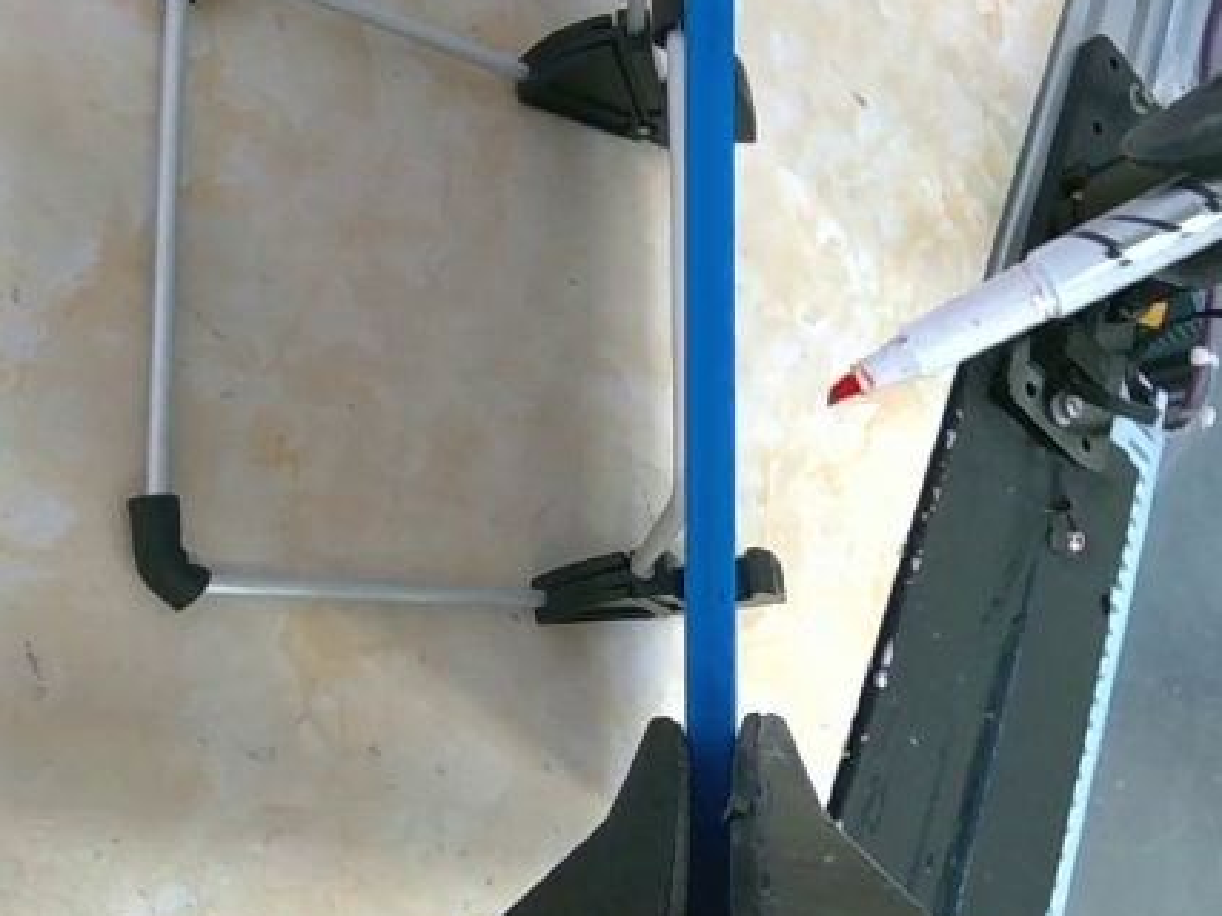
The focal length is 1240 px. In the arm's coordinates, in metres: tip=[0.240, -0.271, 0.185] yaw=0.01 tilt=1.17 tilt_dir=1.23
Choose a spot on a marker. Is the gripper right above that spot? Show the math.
Marker: pixel (1194, 213)
Going straight down, the gripper lands at: (246, 775)
Offset right in the picture ≈ 0.053 m
Offset up in the picture ≈ 0.072 m
Picture right, in the arm's axes = (cos(yaw), sin(yaw)) = (cos(0.01), sin(0.01)) = (1.000, 0.010)
Picture up, in the arm's axes = (-sin(yaw), cos(yaw)) = (-0.010, 1.000)
Move = offset right × picture right + offset up × picture up = 0.053 × (1.000, 0.010) + 0.072 × (-0.010, 1.000) = (0.052, 0.073) m
Target = tip + move = (0.240, -0.271) + (0.052, 0.073) = (0.292, -0.198) m
Length of the move = √(0.052² + 0.073²) = 0.090 m
Lined up (within 0.02 m)? 0.090 ≥ 0.02, so no
